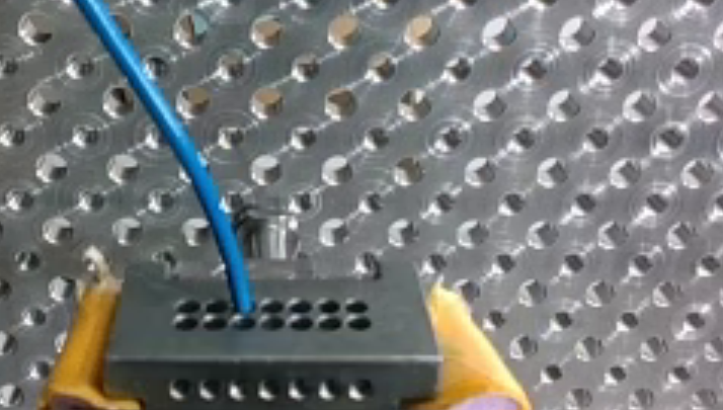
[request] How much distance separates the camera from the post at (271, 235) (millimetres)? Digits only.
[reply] 259
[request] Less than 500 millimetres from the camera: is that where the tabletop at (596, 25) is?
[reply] Yep
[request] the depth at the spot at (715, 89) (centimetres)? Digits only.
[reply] 26
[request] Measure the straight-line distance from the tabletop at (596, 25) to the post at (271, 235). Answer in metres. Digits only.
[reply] 0.10
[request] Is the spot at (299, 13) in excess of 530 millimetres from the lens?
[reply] Nope
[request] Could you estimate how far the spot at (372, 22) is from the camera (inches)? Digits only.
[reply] 9
